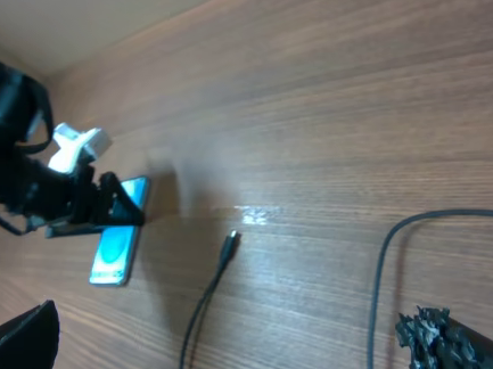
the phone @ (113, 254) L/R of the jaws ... left
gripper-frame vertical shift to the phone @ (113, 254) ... 7.7 in down
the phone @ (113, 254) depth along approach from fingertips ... 12.4 in
